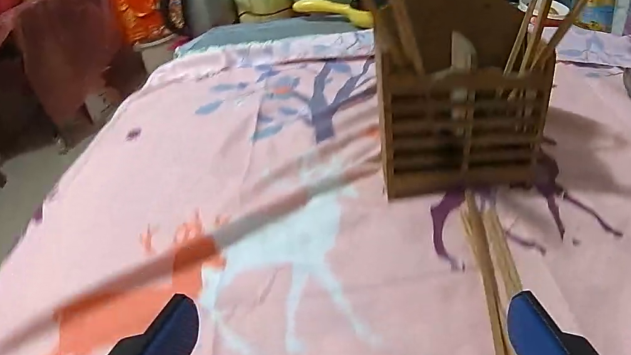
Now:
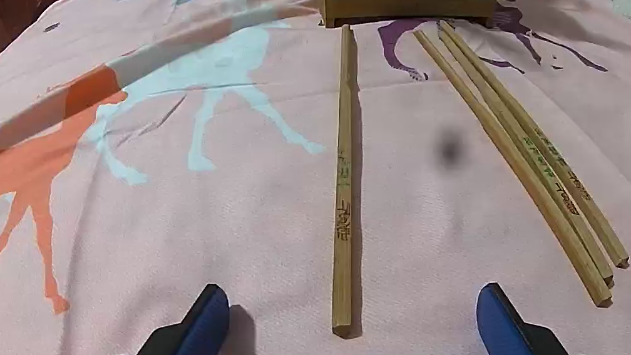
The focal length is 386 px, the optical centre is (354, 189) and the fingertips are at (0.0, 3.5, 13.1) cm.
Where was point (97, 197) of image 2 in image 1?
out of view
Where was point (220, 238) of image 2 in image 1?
out of view
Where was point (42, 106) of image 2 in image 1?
[154, 262]
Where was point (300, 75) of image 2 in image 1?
[366, 262]
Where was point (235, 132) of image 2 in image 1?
[319, 319]
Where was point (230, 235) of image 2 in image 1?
out of view
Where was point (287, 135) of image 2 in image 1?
[357, 329]
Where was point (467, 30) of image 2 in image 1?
[505, 204]
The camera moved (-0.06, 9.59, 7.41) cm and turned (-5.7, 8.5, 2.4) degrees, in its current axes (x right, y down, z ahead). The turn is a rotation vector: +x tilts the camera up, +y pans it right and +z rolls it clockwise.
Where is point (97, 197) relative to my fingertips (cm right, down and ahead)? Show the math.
In image 1: out of view, so can't triangulate
Depth by eye ~ 15.1 cm
Right of the camera ~ -12.0 cm
Down from the camera ~ 0.4 cm
From the fingertips = (right, down, depth) - fingertips = (-12.0, 0.4, 15.1) - (0.0, 3.5, 13.1) = (-12.0, -3.1, 2.0) cm
Between the fingers? no
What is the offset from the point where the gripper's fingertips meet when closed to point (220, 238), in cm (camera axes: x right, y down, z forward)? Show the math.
In image 1: out of view, so can't triangulate
Depth by eye ~ 13.8 cm
Right of the camera ~ -5.0 cm
Down from the camera ~ 1.8 cm
From the fingertips = (right, down, depth) - fingertips = (-5.0, 1.8, 13.8) - (0.0, 3.5, 13.1) = (-5.0, -1.7, 0.7) cm
Between the fingers? no
